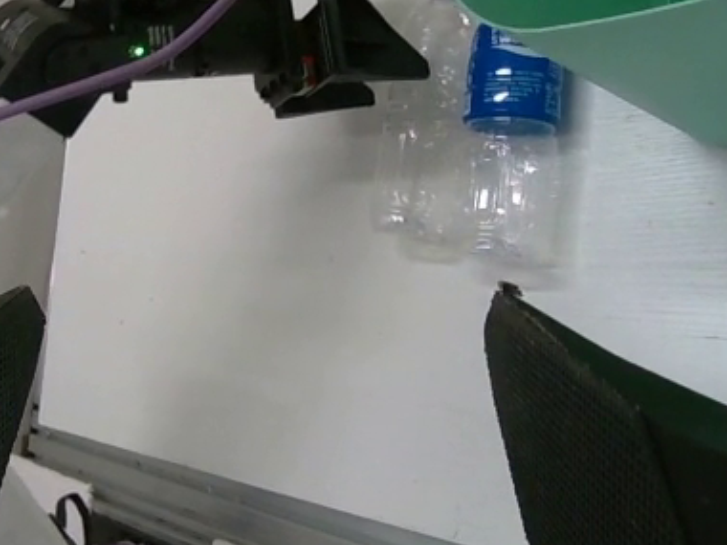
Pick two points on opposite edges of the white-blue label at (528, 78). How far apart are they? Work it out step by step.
True span ≈ 6.1 cm
Edges: (468, 74), (562, 81)
Apparent span = sqrt((562 - 468)^2 + (81 - 74)^2) = 94 px
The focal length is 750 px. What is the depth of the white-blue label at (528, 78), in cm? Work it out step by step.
Distance from the camera = focal length * true span / apparent span = 750 * 6.1 / 94 = 48.7 cm
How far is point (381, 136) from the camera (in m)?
0.633
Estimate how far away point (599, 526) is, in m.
0.092
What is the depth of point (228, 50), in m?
0.499
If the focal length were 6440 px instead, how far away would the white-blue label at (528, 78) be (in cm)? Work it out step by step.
Distance from the camera = focal length * true span / apparent span = 6440 * 6.1 / 94 = 417.9 cm
